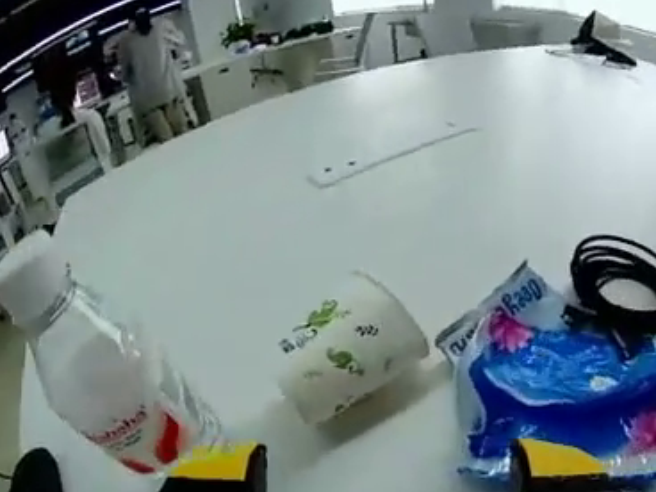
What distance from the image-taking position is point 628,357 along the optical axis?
0.179m

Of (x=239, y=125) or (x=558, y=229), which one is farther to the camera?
(x=239, y=125)

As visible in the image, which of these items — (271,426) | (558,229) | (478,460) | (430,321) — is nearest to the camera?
(478,460)

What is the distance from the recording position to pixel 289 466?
20.0 centimetres

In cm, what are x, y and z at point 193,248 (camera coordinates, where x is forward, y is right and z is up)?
(42.5, -16.0, -0.1)

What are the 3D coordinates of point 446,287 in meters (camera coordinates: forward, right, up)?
(0.291, 0.095, -0.033)

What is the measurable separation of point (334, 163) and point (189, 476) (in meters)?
0.480

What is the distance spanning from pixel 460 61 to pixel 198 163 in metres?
0.886

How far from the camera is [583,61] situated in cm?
105.7

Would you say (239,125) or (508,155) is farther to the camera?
(239,125)

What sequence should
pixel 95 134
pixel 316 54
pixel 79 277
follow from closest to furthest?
pixel 79 277 < pixel 95 134 < pixel 316 54

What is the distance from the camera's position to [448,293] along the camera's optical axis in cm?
28.5

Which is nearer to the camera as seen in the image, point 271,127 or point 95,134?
point 271,127

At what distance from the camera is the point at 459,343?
0.731 ft

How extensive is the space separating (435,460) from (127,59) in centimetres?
286.1

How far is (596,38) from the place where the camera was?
1.178 meters

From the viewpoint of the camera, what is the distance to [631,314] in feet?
0.620

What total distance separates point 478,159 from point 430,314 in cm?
28.2

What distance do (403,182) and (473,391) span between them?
1.030 ft

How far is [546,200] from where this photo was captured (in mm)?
360

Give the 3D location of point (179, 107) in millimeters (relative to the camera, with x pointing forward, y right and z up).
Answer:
(2557, -1148, 1043)

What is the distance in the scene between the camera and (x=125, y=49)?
6.869 ft

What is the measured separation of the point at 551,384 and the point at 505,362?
1.27 inches
